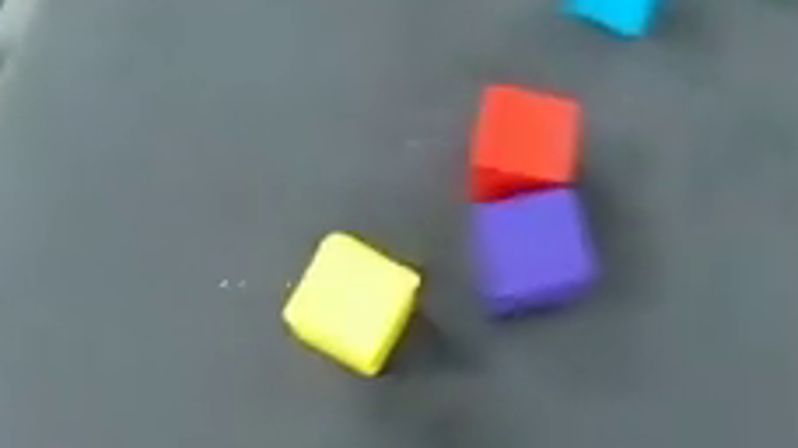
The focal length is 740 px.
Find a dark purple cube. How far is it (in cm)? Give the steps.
Location: (530, 236)
Endpoints: (476, 263), (589, 240)
Apparent size = sqrt((589 - 476)^2 + (263 - 240)^2) = 115 px
Actual size: about 3.6 cm
Distance = focal length * actual size / apparent size = 740 * 3.6 / 115 = 23.2 cm
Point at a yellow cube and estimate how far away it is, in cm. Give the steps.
Location: (351, 302)
Endpoints: (325, 351), (381, 254)
Apparent size = sqrt((381 - 325)^2 + (351 - 254)^2) = 112 px
Actual size: about 3.3 cm
Distance = focal length * actual size / apparent size = 740 * 3.3 / 112 = 21.8 cm
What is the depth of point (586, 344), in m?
0.24
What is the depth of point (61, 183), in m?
0.27
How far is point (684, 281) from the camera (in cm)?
24.3
